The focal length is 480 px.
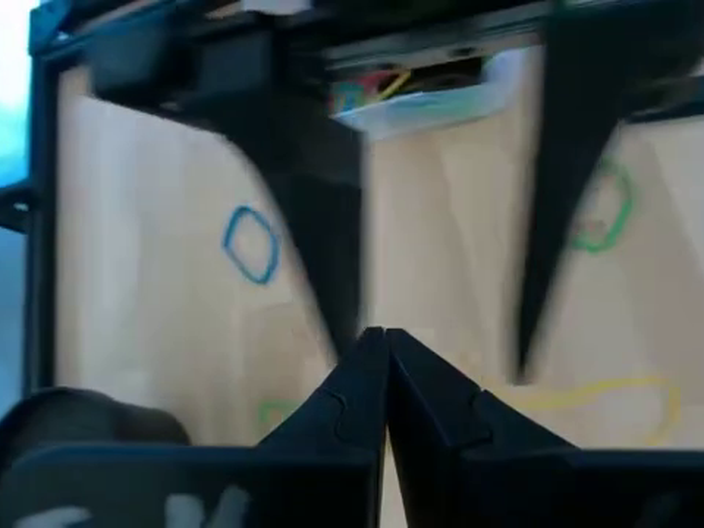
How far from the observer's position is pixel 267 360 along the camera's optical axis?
0.376 metres

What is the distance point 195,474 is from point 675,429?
0.339 meters

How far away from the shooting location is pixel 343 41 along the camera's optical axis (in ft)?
0.409

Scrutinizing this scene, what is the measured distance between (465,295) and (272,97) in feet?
0.838

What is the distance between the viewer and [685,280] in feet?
1.000

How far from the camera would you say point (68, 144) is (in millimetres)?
499

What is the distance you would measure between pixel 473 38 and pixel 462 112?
0.268 m

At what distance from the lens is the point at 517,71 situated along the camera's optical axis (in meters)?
0.369

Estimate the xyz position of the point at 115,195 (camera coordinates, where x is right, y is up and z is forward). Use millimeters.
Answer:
(-234, 67, 464)

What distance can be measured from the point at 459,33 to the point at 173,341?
36.2 centimetres

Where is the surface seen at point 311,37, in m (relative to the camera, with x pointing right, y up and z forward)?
(-0.011, 0.059, 0.124)

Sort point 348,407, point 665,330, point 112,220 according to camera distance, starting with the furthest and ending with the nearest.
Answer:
point 112,220, point 665,330, point 348,407

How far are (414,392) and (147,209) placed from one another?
0.424 metres

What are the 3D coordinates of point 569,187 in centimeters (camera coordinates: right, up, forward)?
(4.7, 1.7, 10.2)

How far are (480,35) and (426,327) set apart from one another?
25.3 cm

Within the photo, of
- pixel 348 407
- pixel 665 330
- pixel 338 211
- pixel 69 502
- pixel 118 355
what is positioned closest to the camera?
pixel 69 502

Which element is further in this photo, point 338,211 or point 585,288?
point 585,288

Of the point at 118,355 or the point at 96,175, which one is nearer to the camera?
the point at 118,355

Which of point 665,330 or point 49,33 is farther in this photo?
point 49,33

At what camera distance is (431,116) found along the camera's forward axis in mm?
381

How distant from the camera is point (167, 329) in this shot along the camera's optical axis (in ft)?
1.344

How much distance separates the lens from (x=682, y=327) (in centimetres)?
29.9

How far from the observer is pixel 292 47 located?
126 millimetres
